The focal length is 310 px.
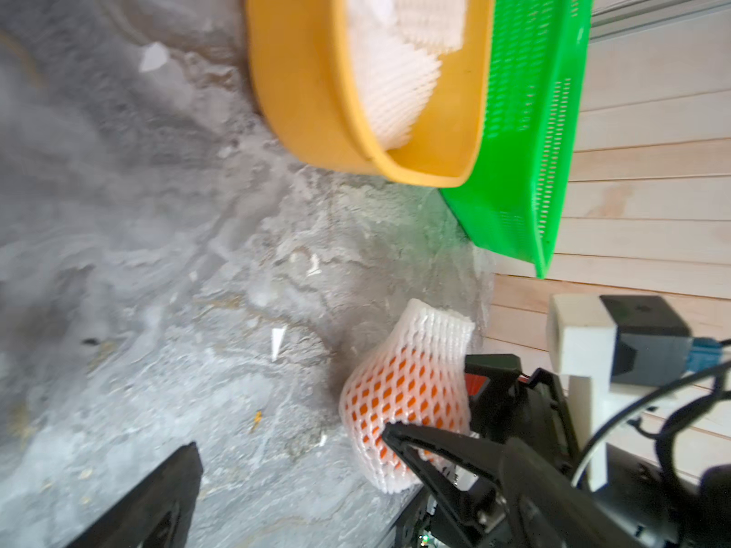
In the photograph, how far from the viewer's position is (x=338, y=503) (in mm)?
246

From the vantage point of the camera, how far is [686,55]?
537 millimetres

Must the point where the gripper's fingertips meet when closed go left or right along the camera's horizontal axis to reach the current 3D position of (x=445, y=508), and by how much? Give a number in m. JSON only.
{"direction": "right", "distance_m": 0.051}

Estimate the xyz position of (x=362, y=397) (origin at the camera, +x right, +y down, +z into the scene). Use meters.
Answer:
(-0.002, 0.076, 0.199)

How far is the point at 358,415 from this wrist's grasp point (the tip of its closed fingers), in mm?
109

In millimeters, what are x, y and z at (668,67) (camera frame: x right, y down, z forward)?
(504, -322, 548)

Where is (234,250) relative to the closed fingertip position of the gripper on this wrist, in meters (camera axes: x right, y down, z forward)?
(-0.059, -0.063, 0.052)

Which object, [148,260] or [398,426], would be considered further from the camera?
[398,426]

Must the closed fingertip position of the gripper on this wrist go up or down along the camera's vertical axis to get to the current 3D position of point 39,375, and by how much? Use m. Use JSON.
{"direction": "up", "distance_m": 0.021}

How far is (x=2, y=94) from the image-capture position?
8.2 centimetres

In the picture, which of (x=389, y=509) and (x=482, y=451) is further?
(x=389, y=509)

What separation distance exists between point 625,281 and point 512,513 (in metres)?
0.643

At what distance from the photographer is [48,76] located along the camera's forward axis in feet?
0.293

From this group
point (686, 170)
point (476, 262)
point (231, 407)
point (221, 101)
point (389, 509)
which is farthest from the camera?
point (686, 170)

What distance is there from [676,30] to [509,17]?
1.533ft

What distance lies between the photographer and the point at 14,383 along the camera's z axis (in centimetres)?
8.9

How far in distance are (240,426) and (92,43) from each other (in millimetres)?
162

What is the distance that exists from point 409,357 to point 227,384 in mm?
111

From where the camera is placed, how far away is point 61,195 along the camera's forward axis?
0.094 metres

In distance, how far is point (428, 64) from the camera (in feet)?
0.660

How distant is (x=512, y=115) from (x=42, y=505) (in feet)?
1.149

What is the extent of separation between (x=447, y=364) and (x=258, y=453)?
0.427 feet

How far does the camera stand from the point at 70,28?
0.092 m

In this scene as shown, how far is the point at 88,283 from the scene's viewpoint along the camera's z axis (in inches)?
4.01

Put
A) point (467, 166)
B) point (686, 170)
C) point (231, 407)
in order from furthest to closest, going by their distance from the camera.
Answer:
point (686, 170), point (467, 166), point (231, 407)

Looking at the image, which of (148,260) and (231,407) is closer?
(148,260)

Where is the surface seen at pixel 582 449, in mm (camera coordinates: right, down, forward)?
(109, 83, 160)
